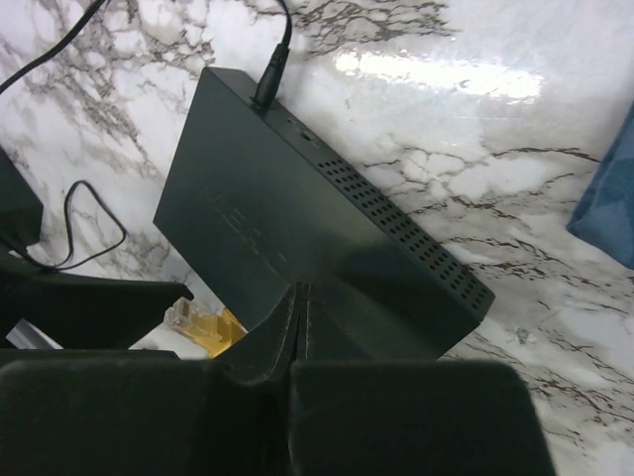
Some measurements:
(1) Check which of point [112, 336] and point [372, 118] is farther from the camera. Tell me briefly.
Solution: The farther one is point [112, 336].
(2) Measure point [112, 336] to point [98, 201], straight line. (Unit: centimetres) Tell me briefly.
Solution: ~12.9 cm
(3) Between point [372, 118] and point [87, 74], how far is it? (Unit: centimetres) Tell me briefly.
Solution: That's roughly 22.4 cm.
